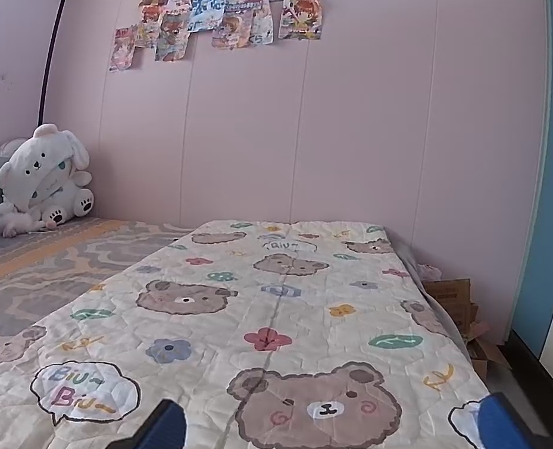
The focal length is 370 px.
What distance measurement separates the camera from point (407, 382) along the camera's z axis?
1.583ft

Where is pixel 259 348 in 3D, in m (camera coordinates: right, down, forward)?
(-0.032, 0.210, 0.598)

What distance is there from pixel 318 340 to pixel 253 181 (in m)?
1.293

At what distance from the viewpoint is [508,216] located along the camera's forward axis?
1.550 meters

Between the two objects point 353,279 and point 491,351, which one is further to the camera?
point 491,351

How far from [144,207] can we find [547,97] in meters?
2.231

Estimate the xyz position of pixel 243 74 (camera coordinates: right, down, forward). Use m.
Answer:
(-0.186, -0.780, 1.772)

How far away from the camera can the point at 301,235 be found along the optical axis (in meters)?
1.590

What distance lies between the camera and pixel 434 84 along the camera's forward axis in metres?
1.561

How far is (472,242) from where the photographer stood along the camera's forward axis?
1.615 meters

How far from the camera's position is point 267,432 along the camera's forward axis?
0.378 meters

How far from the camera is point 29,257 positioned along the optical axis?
1.237m

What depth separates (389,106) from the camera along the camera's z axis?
163.2cm

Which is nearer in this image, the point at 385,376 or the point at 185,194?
the point at 385,376

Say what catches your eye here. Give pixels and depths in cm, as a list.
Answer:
- quilt (308, 347): 60.4 cm

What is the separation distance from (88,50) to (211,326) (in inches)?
86.18

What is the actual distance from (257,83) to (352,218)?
836 mm

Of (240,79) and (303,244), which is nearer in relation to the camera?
(303,244)
